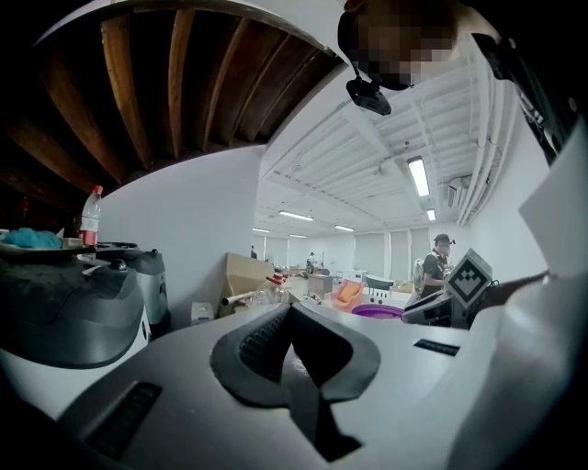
- Depth to the point at [319, 149], please.
- about 1.72 meters
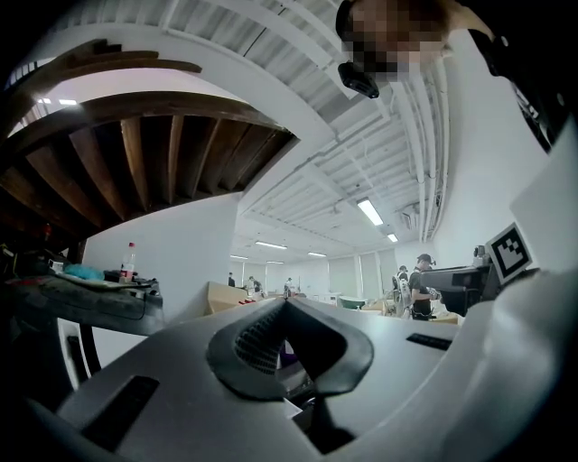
- Depth to the point at [267, 260], please.
- about 5.66 meters
